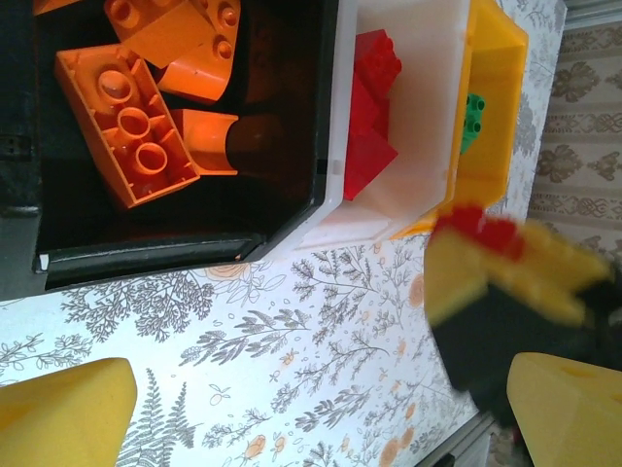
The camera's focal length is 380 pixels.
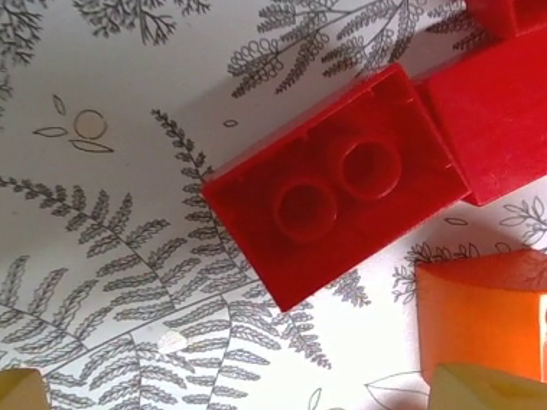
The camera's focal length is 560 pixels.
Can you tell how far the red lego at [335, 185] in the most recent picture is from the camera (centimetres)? 11.9 centimeters.
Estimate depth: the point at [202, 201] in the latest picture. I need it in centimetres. 13.8 centimeters.
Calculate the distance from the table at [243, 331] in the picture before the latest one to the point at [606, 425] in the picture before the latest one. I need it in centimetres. 22.1 centimeters.
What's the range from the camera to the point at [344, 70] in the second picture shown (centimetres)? 13.6 centimeters.
